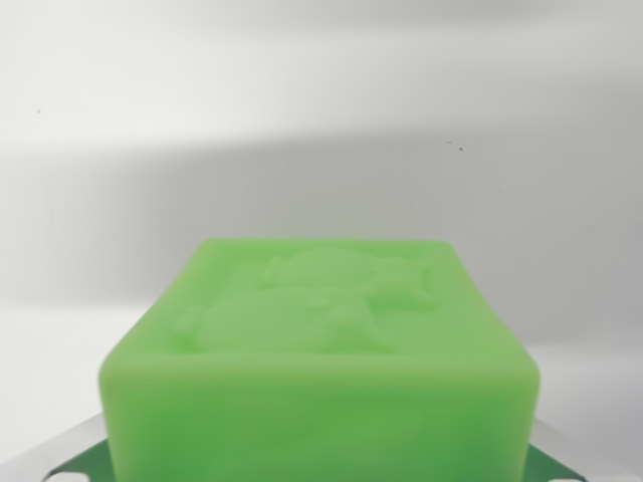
distance camera to the spot at (391, 183) - 14 cm
the spot at (224, 80) camera depth - 13 cm
the spot at (341, 36) distance to camera - 13 cm
the spot at (254, 281) depth - 9 cm
distance from camera to the spot at (380, 268) - 9 cm
sensor-to-spot at (371, 200) distance - 14 cm
sensor-to-spot at (623, 187) distance - 14 cm
